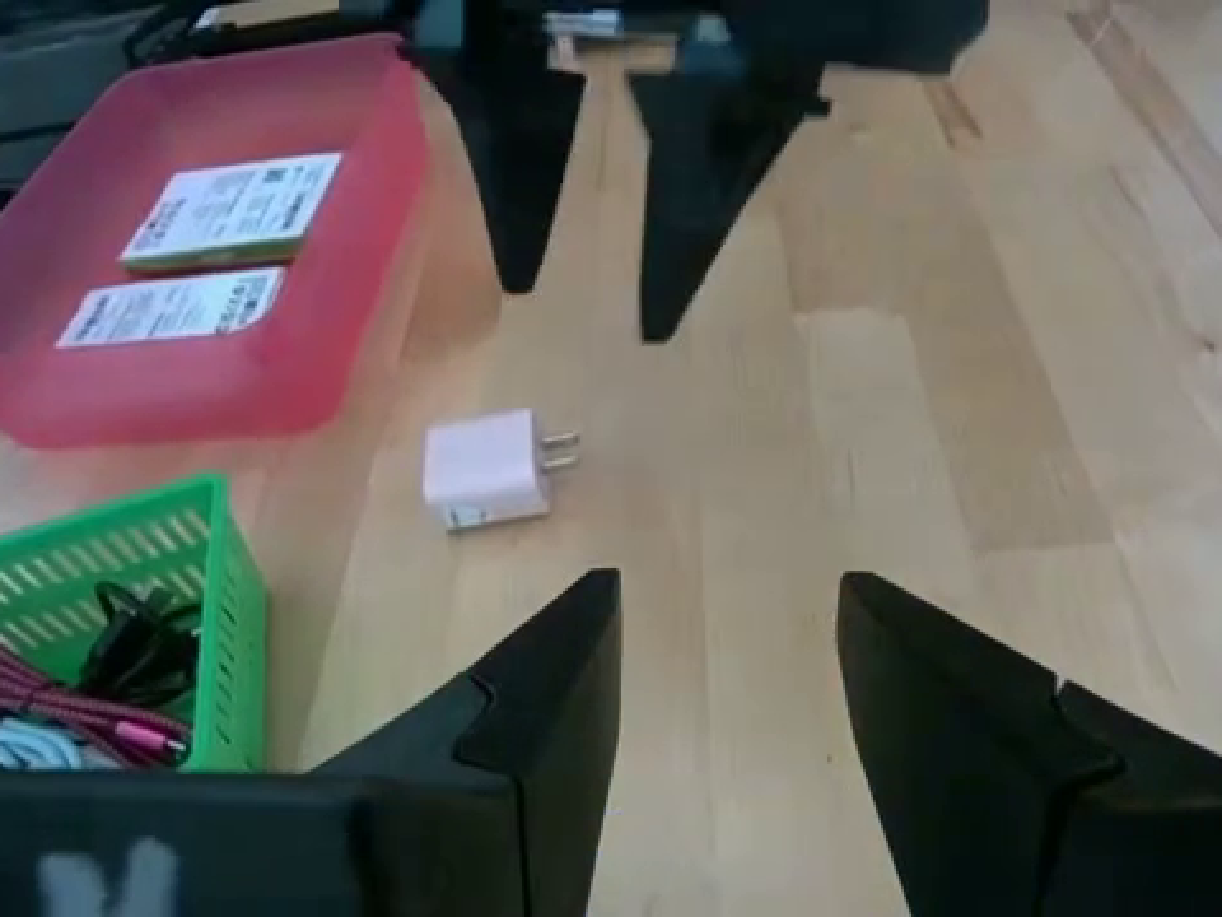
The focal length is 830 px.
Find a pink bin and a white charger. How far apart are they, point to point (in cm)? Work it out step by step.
Pink bin: pixel (192, 390), depth ≈ 35.0 cm
White charger: pixel (490, 472), depth ≈ 30.9 cm
Difference across the image ≈ 13.9 cm
Depth difference = 35.0 - 30.9 = 4.1 cm
Straight-line distance = sqrt(difference across the image^2 + depth difference^2) = sqrt(13.9^2 + 4.1^2) = 14.5 cm
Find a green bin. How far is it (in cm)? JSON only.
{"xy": [39, 635], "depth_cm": 30.7}
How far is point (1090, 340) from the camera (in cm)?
33.6
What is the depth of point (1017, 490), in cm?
29.8
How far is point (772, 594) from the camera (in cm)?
28.7
